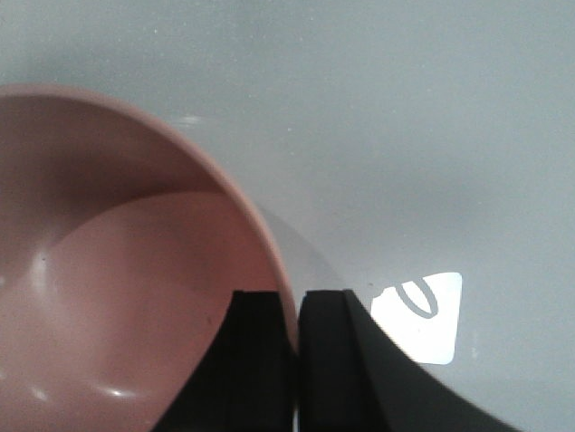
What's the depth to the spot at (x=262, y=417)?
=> Around 7 centimetres.
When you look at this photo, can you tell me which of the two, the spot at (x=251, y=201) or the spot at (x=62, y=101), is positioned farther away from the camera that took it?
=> The spot at (x=251, y=201).
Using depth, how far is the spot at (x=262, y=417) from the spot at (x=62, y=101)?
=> Around 10 centimetres.
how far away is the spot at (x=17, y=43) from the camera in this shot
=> Around 17 centimetres.
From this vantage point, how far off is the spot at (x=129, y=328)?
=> Around 16 centimetres.
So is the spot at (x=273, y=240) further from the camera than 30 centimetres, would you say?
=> No.
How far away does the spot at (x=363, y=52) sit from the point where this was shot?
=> Around 16 centimetres.
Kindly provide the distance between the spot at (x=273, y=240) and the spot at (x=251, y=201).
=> Around 2 centimetres.
